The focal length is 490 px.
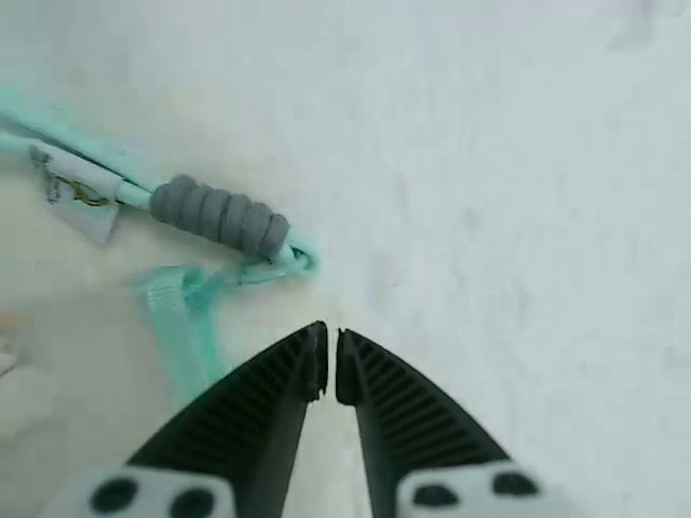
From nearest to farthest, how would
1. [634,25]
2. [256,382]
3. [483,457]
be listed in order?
[483,457] → [256,382] → [634,25]

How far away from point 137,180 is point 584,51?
0.480 ft

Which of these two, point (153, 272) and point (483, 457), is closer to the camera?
point (483, 457)

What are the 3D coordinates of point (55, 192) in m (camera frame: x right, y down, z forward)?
(-0.100, -0.022, 0.162)

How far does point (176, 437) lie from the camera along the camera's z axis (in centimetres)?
8.5

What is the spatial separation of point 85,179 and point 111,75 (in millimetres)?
34

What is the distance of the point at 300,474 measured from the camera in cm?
18.4

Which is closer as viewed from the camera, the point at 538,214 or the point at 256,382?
the point at 256,382

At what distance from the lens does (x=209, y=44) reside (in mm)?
152

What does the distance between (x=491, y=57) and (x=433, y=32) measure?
0.020 metres

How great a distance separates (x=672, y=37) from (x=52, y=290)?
0.219m

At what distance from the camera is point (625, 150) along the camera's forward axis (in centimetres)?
15.6

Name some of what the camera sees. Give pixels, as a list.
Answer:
- grey-beaded zip cord (222, 214)

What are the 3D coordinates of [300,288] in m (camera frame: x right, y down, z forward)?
(-0.019, 0.010, 0.169)

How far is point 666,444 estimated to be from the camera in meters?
0.179

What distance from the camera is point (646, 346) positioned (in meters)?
0.171

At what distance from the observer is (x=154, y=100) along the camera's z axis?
15.6 cm

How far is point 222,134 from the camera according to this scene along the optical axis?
0.158 meters
